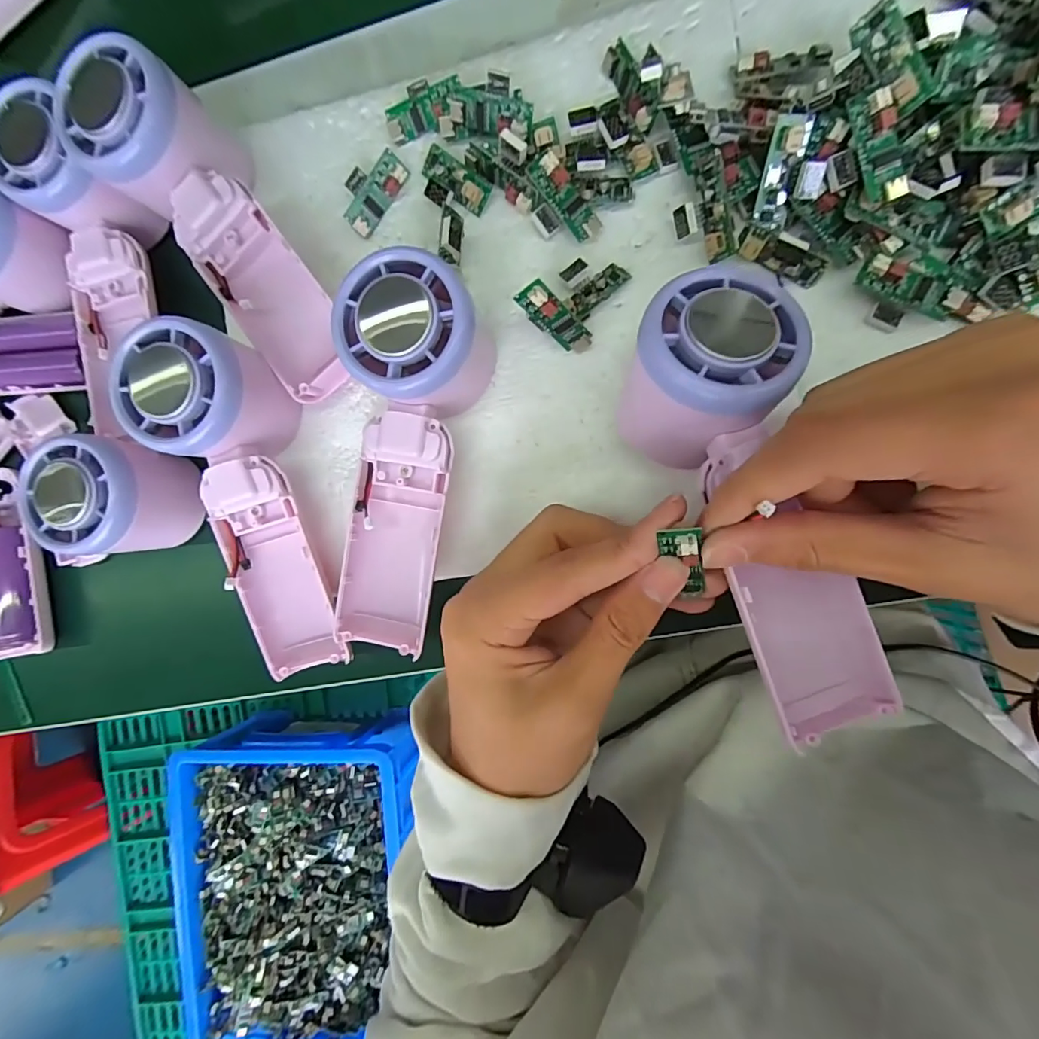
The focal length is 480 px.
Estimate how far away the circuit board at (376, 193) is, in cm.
23.5
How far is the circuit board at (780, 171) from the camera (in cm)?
19.9
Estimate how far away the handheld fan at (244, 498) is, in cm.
23.5
